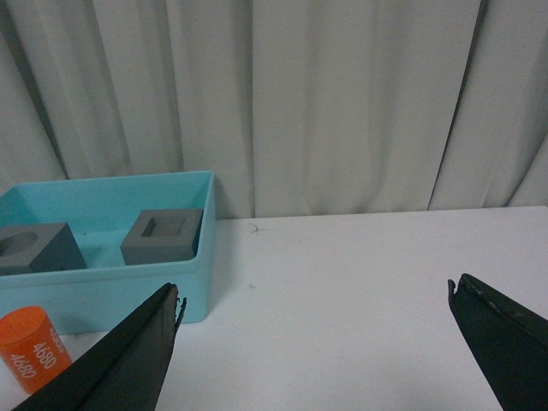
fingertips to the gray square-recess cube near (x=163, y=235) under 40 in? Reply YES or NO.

YES

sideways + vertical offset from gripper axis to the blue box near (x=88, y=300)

left: 8.5 in / down: 8.1 in

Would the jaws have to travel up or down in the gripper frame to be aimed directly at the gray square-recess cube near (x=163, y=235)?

down

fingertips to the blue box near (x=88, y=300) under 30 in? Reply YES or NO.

YES

